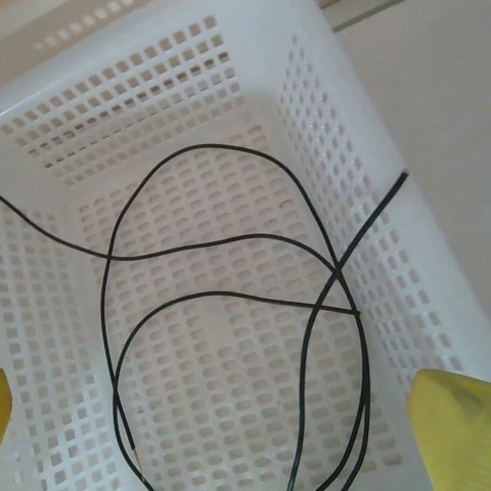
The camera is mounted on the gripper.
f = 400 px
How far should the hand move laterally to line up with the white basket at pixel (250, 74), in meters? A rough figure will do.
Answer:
0.03m right
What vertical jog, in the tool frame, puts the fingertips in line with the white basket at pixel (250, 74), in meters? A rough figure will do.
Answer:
0.05m up
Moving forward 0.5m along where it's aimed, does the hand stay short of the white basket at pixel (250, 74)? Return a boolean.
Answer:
false
